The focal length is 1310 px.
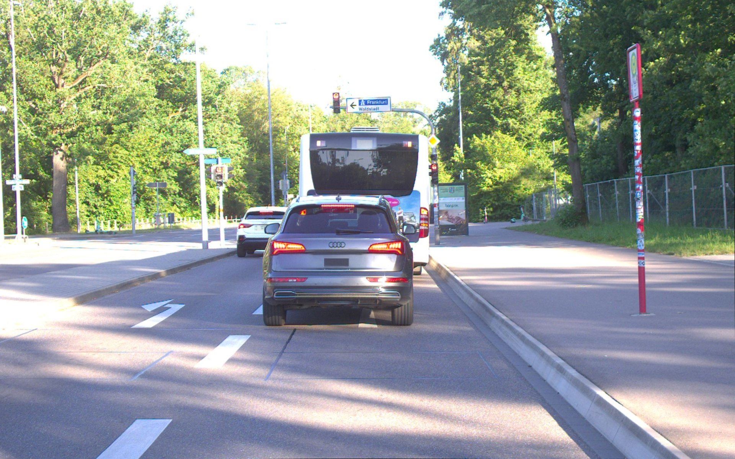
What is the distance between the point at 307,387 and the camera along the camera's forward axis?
11.1 m

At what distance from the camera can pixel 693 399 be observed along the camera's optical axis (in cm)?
901

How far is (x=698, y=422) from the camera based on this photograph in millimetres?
8145

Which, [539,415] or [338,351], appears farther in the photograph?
[338,351]

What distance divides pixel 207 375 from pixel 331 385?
4.14ft

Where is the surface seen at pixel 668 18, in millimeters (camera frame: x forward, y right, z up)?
(48803, 11290, 7622)

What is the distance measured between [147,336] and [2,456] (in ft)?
24.3

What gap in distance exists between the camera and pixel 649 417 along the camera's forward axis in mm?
8421

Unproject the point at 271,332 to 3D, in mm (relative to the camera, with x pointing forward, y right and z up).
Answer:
(15955, -1139, -1300)

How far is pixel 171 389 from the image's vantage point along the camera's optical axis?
10958mm

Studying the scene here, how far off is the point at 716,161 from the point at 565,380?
3231 cm

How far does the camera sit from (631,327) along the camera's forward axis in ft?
46.1

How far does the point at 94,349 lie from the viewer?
13.9 meters

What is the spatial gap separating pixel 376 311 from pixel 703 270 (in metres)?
9.08

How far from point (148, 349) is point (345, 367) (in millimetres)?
2621

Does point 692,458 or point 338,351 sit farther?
point 338,351

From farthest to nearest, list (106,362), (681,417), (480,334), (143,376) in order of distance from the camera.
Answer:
1. (480,334)
2. (106,362)
3. (143,376)
4. (681,417)

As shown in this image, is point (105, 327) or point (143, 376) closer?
point (143, 376)

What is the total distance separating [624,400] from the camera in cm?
911

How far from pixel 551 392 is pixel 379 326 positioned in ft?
19.2

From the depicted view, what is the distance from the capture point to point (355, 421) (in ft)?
31.0

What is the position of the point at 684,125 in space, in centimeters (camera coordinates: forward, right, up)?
(4852, 1180, 367)

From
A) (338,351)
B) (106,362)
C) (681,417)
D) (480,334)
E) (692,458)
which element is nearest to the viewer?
(692,458)
